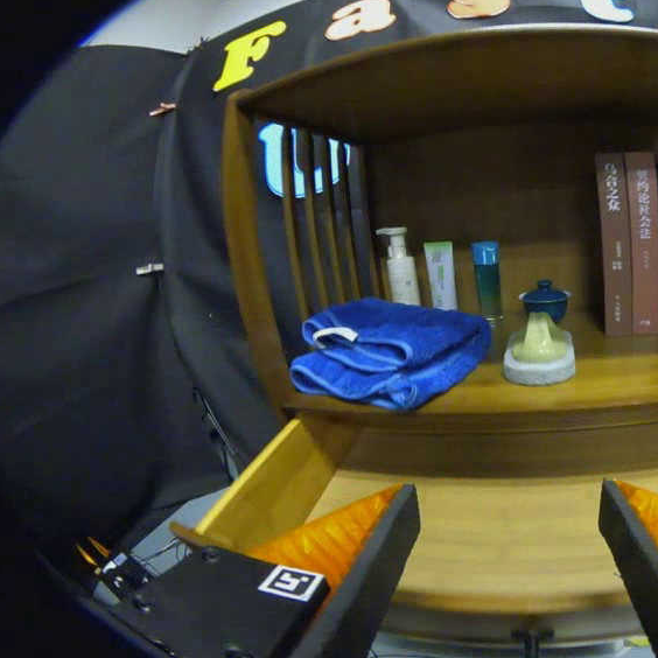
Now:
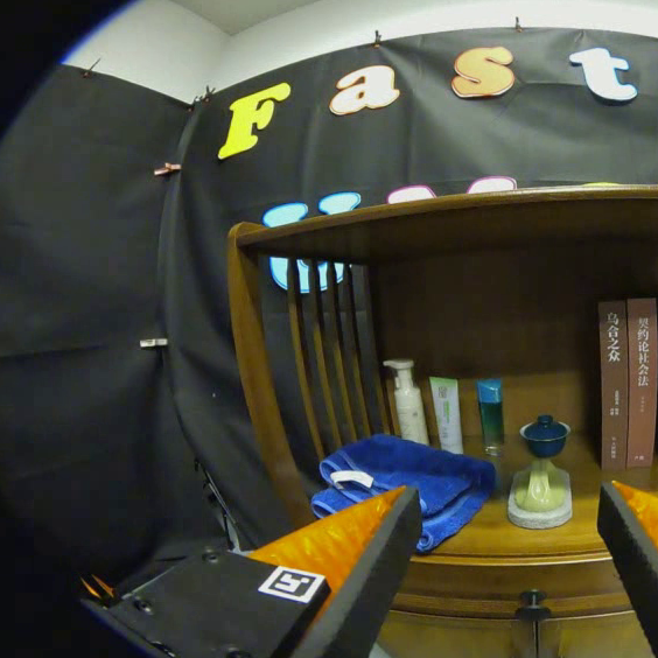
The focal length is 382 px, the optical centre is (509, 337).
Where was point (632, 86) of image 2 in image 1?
[629, 11]
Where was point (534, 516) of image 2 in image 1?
[533, 367]
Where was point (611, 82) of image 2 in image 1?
[608, 6]
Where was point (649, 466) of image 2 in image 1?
[656, 334]
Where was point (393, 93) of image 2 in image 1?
[389, 18]
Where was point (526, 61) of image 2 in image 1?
out of view
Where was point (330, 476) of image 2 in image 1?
[313, 336]
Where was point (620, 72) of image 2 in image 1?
[616, 0]
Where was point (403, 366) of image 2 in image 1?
[395, 232]
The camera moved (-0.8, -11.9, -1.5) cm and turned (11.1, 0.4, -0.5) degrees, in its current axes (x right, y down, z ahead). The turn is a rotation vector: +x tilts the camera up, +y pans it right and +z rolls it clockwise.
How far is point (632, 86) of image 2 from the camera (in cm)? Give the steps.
Same point in image 1: (629, 11)
Lens distortion: too large to triangulate
Depth ≈ 98.4 cm
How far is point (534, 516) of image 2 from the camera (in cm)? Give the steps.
Same point in image 1: (533, 367)
Lens distortion: too large to triangulate
Depth ≈ 36.8 cm
